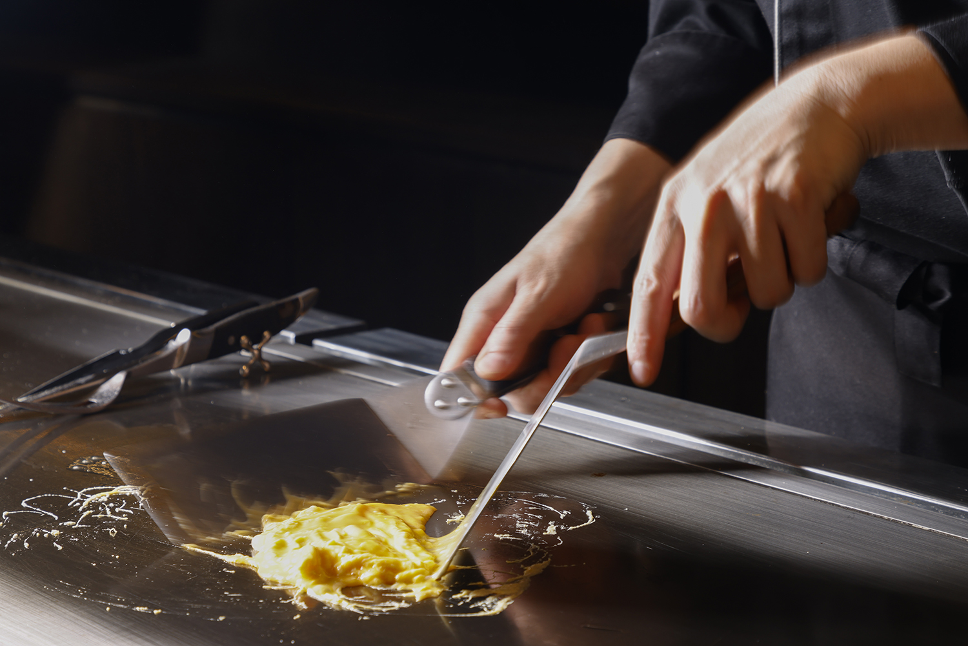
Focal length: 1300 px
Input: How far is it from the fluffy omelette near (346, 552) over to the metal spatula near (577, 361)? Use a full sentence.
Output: The fluffy omelette near (346, 552) and the metal spatula near (577, 361) are 159 mm apart.
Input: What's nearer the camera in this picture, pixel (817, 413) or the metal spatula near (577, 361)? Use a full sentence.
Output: Of pixel (817, 413) and the metal spatula near (577, 361), nearest the camera position is the metal spatula near (577, 361).
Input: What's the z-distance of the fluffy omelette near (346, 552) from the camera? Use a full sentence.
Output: The z-distance from the camera to the fluffy omelette near (346, 552) is 611 mm.
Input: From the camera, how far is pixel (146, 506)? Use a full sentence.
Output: The distance between the lens and pixel (146, 506) is 655 mm.
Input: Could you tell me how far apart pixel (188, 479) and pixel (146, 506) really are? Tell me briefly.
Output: Straight-line distance, pixel (188, 479) to pixel (146, 506): 31 mm.
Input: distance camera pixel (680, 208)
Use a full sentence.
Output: The distance between the lens and pixel (680, 208) is 670 mm.
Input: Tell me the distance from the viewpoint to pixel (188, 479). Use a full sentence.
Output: The distance between the lens and pixel (188, 479) is 679 mm.
